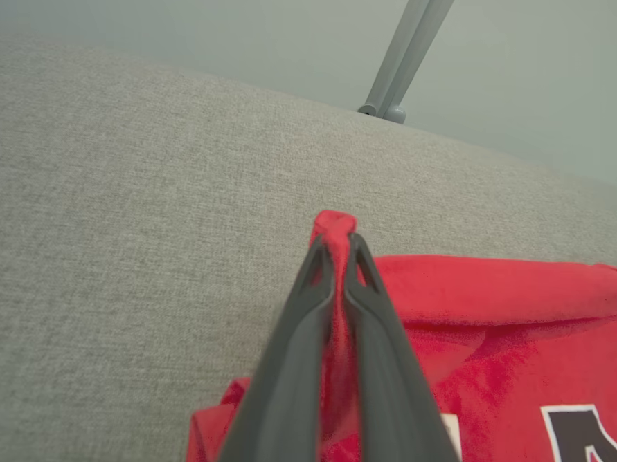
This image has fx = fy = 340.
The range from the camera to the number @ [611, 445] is 0.143 m.
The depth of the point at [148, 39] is 0.516 m.
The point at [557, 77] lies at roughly 0.581 m from the camera.
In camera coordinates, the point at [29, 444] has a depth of 0.100 m.
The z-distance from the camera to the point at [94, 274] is 0.136 m.
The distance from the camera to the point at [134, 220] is 0.157 m.
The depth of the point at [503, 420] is 0.140 m.
